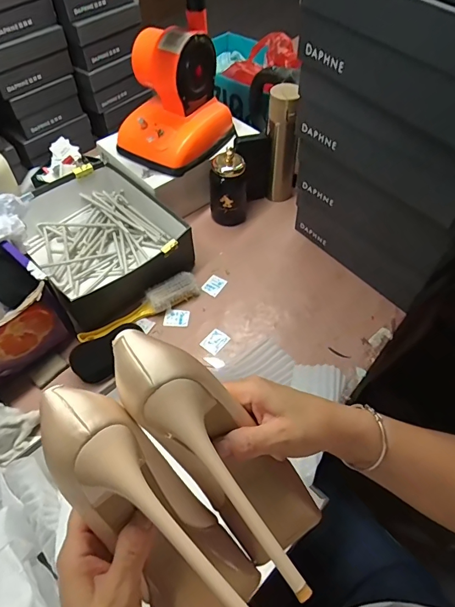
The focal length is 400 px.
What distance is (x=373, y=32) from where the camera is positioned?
1.484 ft

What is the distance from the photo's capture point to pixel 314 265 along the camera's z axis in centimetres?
82.0

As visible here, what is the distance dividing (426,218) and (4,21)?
858mm

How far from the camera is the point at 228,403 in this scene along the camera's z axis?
314 mm

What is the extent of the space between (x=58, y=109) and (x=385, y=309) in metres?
0.86

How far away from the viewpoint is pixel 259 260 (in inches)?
32.25

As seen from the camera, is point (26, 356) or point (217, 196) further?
point (217, 196)

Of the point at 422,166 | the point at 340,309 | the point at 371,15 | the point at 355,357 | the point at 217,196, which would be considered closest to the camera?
the point at 371,15

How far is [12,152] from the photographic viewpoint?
0.93 meters

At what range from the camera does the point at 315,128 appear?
62.3cm

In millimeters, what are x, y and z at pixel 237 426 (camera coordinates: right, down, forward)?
(7, 96, 313)

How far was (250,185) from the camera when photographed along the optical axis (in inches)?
34.84

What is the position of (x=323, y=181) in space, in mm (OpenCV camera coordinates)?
(163, -208, 686)

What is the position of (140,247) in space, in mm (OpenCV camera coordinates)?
(-177, -114, 826)

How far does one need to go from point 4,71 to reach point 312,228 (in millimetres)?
709

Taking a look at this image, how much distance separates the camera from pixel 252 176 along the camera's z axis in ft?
2.85

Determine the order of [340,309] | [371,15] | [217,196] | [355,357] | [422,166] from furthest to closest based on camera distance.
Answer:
[217,196] > [340,309] > [355,357] > [422,166] > [371,15]

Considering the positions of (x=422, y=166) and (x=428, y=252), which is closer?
(x=422, y=166)

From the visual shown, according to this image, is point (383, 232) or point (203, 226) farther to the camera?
point (203, 226)

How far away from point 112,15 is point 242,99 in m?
0.33

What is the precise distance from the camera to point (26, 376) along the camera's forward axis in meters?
0.66

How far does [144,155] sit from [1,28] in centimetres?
36.0

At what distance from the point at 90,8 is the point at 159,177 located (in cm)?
40.4
